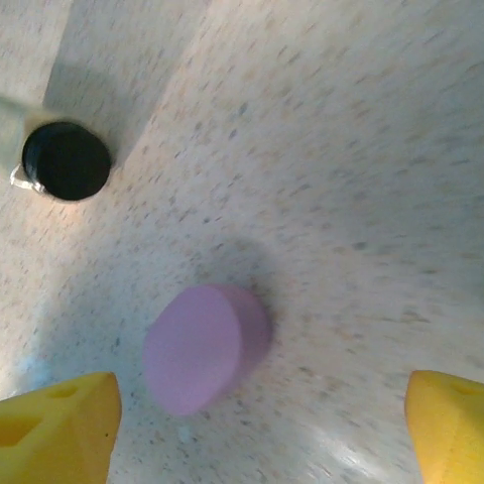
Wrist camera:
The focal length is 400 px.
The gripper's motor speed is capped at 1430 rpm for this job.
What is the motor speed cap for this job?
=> The motor speed is capped at 1430 rpm.
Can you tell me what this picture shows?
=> A gripper's two yellow fingers reach in at the bottom of the view over a pale speckled surface, where a rounded purple object sits near a clear container with a black end.
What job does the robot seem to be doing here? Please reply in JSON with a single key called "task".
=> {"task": "approaching a round purple object on the floor, possibly to pick it up"}
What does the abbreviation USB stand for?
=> Universal Serial Bus
Say whether the arm needs to shift left or right to align with the spot at column 206, row 348.
=> left
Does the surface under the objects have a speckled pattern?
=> Yes, it does.
